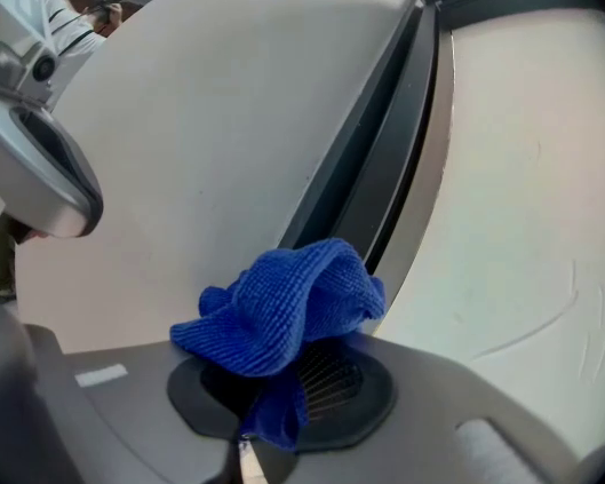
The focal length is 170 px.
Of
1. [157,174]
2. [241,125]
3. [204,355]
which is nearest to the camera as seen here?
[204,355]

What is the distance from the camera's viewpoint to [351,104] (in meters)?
0.18

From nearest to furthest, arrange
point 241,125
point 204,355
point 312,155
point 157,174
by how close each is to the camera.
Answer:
point 204,355
point 157,174
point 241,125
point 312,155

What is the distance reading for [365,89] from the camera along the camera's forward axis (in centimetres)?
17.2

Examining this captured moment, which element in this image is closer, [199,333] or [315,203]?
[199,333]

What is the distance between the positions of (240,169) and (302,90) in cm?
11.6

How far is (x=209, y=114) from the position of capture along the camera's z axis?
12.5 cm

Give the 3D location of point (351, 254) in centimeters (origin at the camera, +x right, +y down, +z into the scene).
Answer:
(2.2, 0.6, 7.5)

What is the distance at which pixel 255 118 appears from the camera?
14.3cm

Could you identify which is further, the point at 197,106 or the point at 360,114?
the point at 360,114

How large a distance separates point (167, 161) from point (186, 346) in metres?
0.15

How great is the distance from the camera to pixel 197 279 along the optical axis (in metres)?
0.15

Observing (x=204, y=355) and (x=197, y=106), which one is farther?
(x=197, y=106)

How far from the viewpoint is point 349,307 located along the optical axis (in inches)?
3.19

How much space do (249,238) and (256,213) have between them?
0.086 ft

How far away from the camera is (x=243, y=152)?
14.6 cm

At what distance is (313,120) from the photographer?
0.17 meters

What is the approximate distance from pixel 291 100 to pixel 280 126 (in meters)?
0.04

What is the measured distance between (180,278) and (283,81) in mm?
232

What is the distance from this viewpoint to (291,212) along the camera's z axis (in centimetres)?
18.0

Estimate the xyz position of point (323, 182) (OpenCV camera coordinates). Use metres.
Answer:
(0.020, -0.056, 0.157)

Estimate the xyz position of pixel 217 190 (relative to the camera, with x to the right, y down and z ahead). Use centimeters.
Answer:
(-7.8, -4.8, 14.5)
